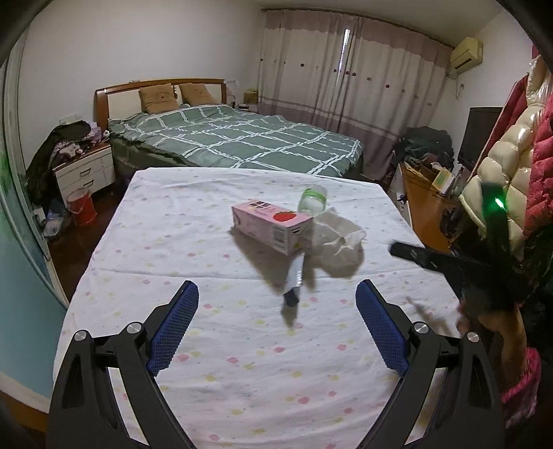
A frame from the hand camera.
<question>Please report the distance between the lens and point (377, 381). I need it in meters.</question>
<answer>0.166 meters</answer>
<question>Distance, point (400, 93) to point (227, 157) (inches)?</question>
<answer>104.2 inches</answer>
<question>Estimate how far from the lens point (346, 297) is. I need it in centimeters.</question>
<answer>26.2 centimeters</answer>
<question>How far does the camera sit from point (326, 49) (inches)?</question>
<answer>87.2 inches</answer>
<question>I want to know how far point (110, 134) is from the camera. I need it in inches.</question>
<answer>53.9 inches</answer>
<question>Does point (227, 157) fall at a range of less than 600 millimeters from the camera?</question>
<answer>No</answer>
